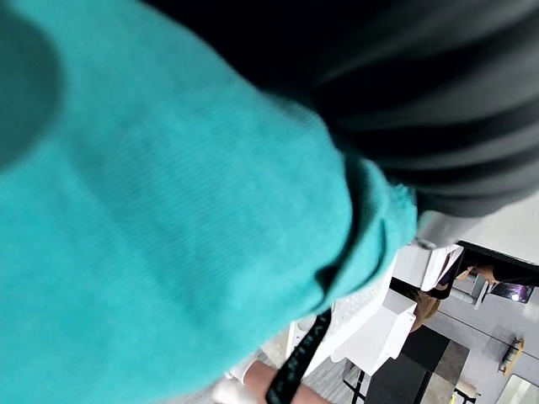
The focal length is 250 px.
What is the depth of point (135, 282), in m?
0.051
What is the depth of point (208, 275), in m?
0.054
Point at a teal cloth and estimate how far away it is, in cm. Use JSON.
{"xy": [174, 198], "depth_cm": 4.9}
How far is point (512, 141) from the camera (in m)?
0.065
